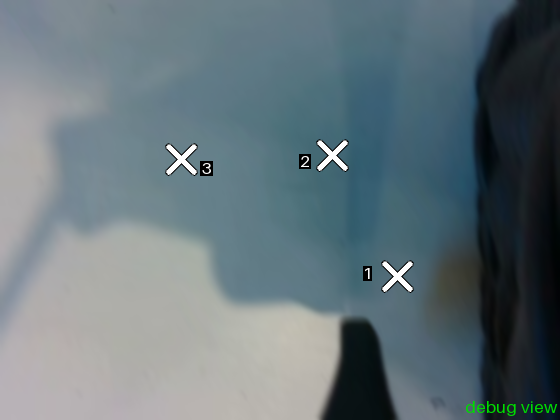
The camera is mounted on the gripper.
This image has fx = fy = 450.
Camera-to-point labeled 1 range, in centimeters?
14.3 cm
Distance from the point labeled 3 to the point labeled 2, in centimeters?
4.4 cm
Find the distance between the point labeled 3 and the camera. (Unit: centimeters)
13.3 cm
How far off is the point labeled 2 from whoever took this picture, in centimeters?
13.4 cm
